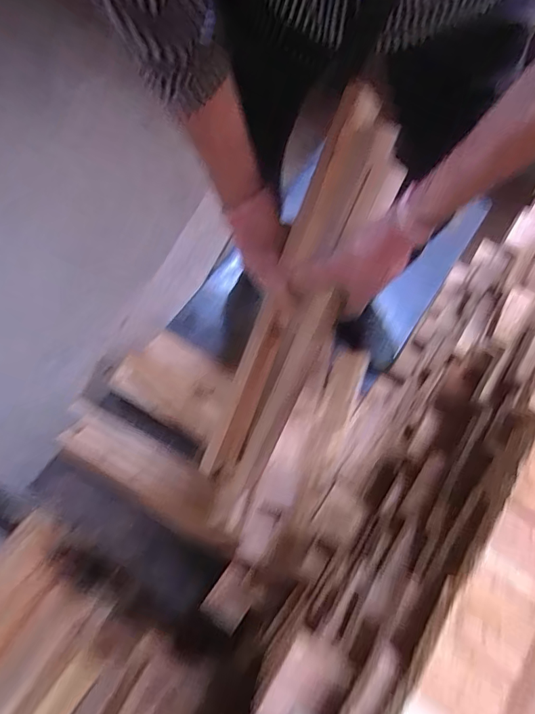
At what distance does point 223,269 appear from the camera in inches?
44.37

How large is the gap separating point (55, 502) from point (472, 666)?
34.88 inches

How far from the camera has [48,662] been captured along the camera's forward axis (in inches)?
38.07

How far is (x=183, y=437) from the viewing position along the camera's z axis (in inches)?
35.32

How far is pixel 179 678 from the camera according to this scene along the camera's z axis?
0.865 metres

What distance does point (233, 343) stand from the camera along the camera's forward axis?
0.972 metres

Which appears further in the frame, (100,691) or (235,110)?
(100,691)

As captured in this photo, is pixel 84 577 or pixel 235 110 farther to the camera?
pixel 84 577

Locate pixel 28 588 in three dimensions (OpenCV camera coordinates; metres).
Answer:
(-0.612, 0.592, 1.116)

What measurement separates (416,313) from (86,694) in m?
1.127

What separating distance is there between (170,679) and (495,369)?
2.806 ft

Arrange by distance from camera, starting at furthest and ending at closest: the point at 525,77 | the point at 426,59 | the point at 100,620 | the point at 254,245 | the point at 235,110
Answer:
the point at 100,620 → the point at 426,59 → the point at 254,245 → the point at 235,110 → the point at 525,77

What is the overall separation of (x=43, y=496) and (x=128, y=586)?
1.022 feet

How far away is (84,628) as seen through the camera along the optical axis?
3.221 ft

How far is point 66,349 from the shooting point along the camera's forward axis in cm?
192.7

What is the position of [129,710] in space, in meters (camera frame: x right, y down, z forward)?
(-0.260, 0.668, 0.822)

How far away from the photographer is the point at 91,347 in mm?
1906

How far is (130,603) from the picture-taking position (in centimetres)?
101.7

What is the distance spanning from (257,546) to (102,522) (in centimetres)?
34.7

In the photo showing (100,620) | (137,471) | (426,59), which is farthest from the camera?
(100,620)

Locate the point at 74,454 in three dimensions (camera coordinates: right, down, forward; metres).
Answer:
(-0.397, 0.200, 0.897)

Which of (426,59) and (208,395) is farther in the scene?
(208,395)

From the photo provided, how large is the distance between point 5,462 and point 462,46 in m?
1.727
